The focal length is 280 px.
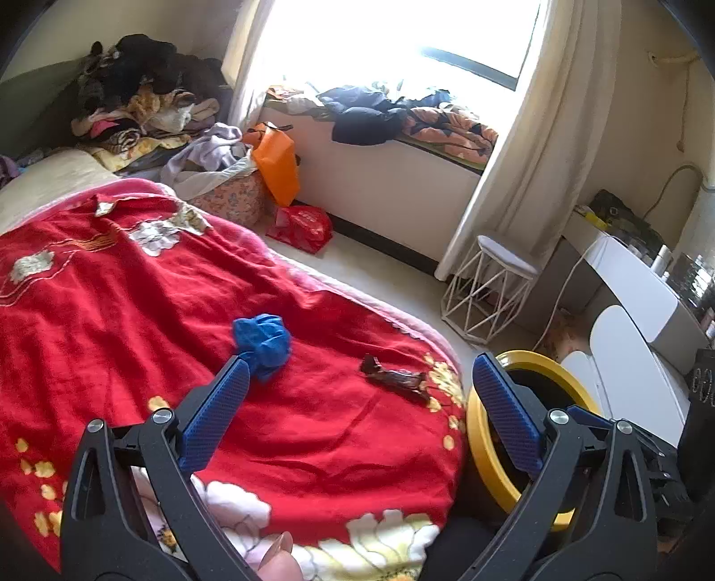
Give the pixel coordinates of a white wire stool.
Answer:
(486, 291)

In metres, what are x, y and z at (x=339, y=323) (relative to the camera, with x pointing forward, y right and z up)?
(0.321, -0.020, -0.046)

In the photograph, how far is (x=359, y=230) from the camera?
1.609m

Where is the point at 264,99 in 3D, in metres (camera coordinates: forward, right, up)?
(1.414, -0.600, 1.193)

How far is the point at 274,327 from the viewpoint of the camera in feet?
0.799

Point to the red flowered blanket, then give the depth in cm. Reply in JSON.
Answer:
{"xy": [133, 313], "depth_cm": 21.8}

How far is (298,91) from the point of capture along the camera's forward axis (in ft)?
4.715

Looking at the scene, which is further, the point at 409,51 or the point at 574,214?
the point at 409,51

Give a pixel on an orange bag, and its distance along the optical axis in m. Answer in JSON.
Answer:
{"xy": [277, 165], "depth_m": 1.272}

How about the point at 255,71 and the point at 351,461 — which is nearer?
the point at 351,461

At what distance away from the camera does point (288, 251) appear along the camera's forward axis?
136.1 centimetres

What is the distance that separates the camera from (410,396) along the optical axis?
0.855ft

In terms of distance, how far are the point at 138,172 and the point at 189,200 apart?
1.336 feet

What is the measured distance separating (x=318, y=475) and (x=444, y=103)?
1.545 metres

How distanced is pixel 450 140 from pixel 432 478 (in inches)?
54.36

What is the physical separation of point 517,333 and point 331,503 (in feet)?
4.890

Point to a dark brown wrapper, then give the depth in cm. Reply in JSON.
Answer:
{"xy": [396, 380], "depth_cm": 26.5}

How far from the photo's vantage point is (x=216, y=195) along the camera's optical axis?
1.147 m

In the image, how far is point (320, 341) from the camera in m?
0.300

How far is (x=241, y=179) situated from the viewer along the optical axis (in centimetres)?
117.3

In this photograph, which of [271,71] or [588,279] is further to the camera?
[271,71]
